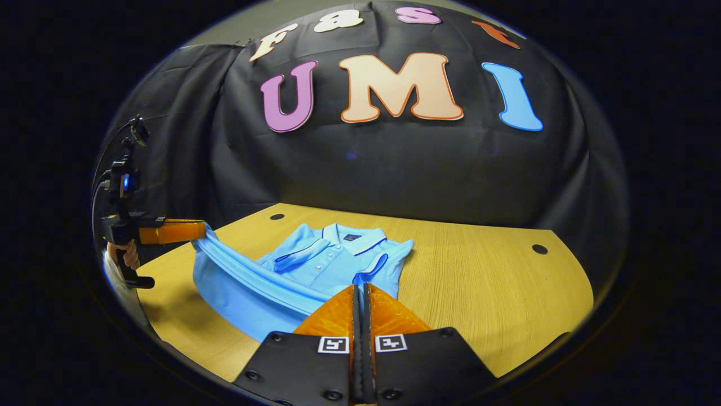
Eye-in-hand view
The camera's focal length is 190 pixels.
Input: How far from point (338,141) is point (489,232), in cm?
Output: The distance is about 56 cm.
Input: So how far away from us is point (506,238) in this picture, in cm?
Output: 38 cm, roughly.
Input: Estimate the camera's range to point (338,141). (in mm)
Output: About 537 mm.
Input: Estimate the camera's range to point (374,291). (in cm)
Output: Roughly 12 cm from the viewpoint.
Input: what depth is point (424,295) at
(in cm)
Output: Roughly 25 cm.
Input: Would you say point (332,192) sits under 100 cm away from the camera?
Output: yes
